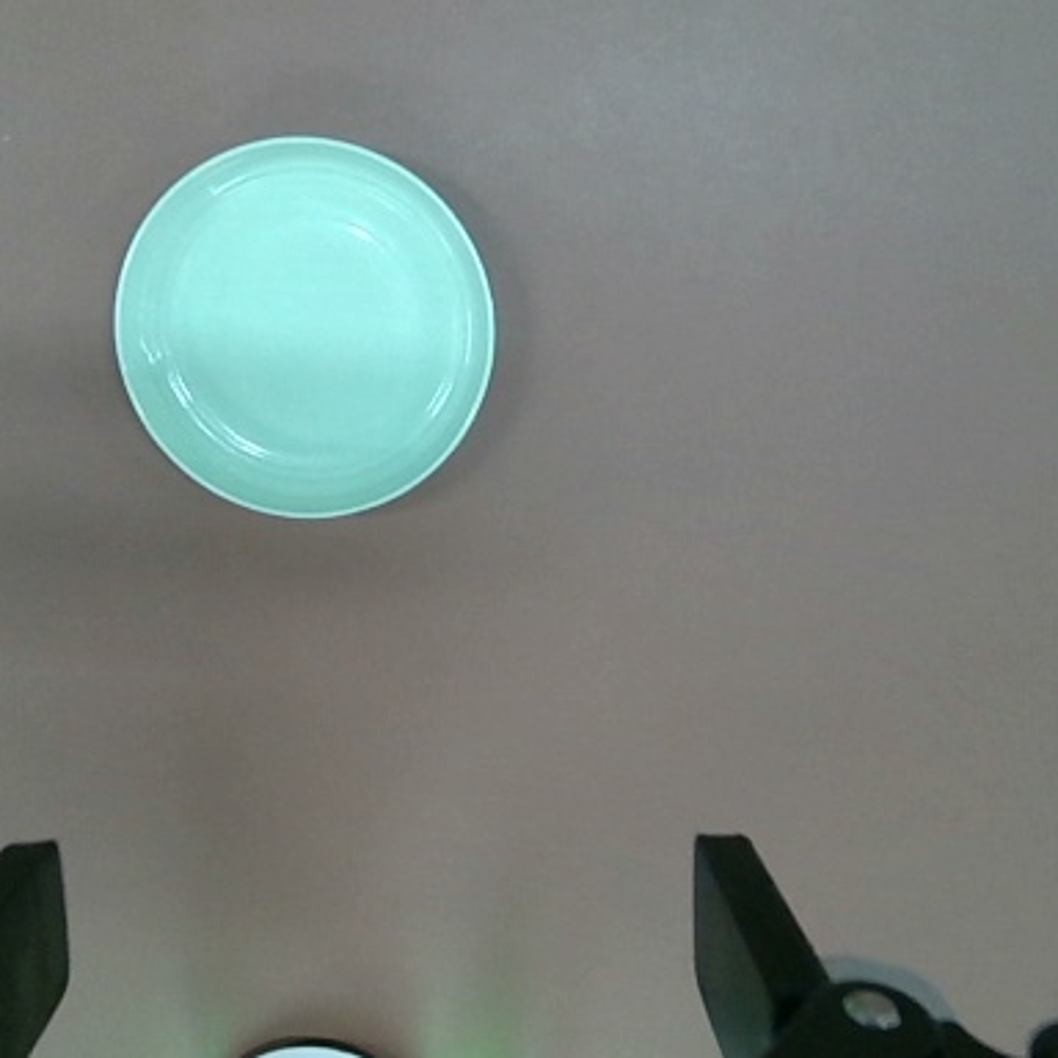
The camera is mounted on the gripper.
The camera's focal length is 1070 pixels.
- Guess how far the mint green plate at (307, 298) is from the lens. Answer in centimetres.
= 57.2
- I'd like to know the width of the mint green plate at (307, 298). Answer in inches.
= 7.7
